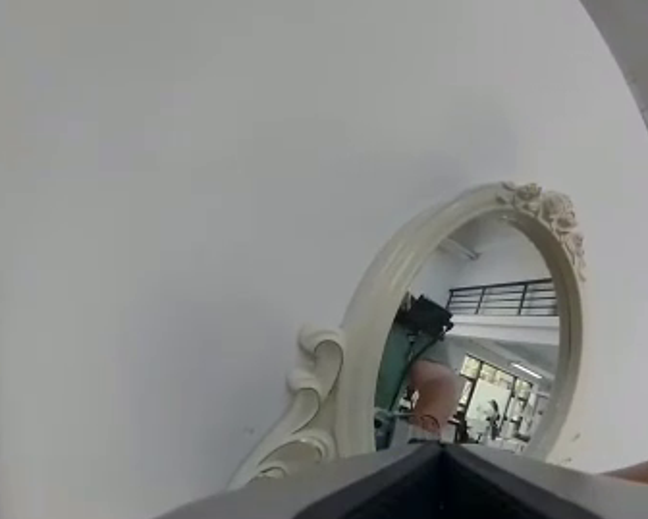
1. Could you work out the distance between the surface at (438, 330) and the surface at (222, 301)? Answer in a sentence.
The Euclidean distance from the surface at (438, 330) to the surface at (222, 301) measures 30.4 centimetres.
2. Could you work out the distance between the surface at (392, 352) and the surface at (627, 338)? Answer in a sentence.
The Euclidean distance from the surface at (392, 352) to the surface at (627, 338) measures 78.8 centimetres.
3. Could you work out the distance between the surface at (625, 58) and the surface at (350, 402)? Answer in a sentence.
The Euclidean distance from the surface at (625, 58) to the surface at (350, 402) measures 519.5 centimetres.
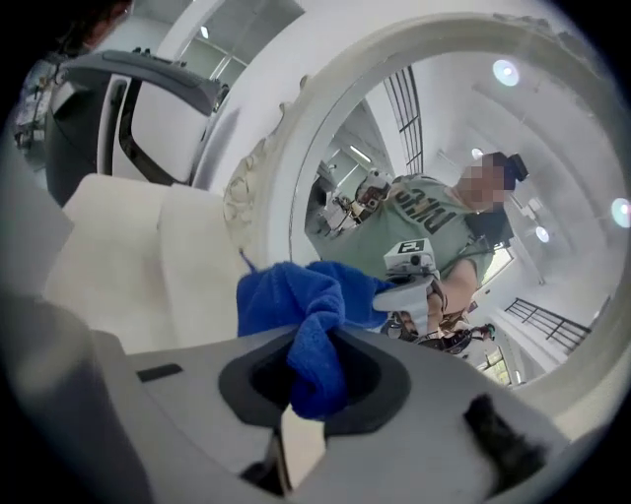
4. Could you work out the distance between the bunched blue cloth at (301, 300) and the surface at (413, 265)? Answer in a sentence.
The Euclidean distance from the bunched blue cloth at (301, 300) to the surface at (413, 265) measures 20.3 centimetres.
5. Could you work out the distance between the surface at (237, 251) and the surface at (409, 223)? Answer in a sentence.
The Euclidean distance from the surface at (237, 251) to the surface at (409, 223) measures 52.0 centimetres.
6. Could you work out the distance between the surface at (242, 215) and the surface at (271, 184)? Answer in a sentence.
The Euclidean distance from the surface at (242, 215) to the surface at (271, 184) measures 10.0 centimetres.
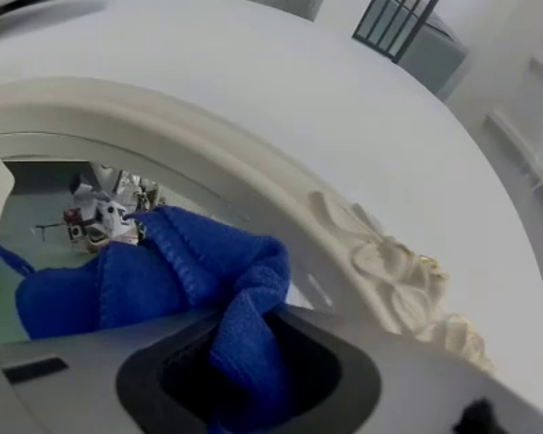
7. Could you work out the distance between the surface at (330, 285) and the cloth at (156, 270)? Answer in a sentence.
The Euclidean distance from the surface at (330, 285) to the cloth at (156, 270) measures 10.3 centimetres.
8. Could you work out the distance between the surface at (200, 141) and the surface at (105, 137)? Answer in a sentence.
The Euclidean distance from the surface at (200, 141) to the surface at (105, 137) measures 8.5 centimetres.
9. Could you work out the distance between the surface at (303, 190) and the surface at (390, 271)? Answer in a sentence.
The Euclidean distance from the surface at (303, 190) to the surface at (390, 271) measures 7.5 centimetres.
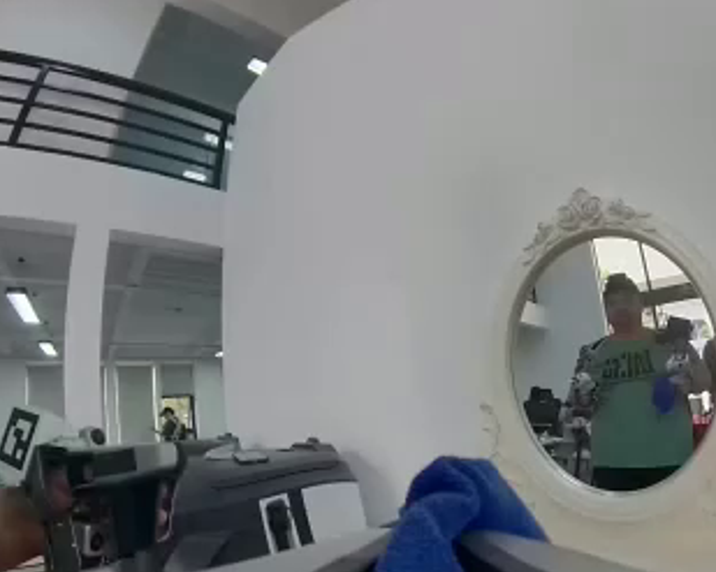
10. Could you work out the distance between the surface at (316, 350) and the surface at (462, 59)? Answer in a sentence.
The Euclidean distance from the surface at (316, 350) to the surface at (462, 59) measures 119.3 centimetres.
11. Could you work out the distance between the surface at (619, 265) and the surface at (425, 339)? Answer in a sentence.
The Euclidean distance from the surface at (619, 265) to the surface at (425, 339) measures 55.6 centimetres.
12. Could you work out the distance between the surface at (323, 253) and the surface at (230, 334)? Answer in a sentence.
The Euclidean distance from the surface at (323, 253) to the surface at (230, 334) measures 110.1 centimetres.
